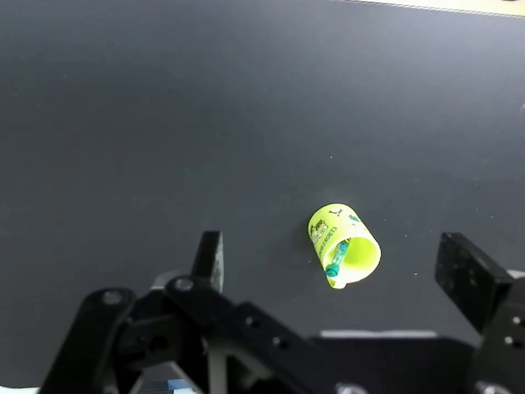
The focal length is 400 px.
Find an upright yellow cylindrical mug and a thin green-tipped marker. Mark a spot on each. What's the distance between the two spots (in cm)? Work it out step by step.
Upright yellow cylindrical mug: pixel (327, 225), depth: about 60.3 cm
Thin green-tipped marker: pixel (338, 257), depth: about 58.8 cm
Gap in the image plane: about 4.8 cm
Depth gap = 60.3 - 58.8 = 1.5 cm
Total distance = sqrt(gap in the image plane^2 + depth gap^2) = sqrt(4.8^2 + 1.5^2) = 5.0 cm
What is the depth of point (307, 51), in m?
0.531
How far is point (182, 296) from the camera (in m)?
0.111
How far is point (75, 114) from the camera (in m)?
0.528
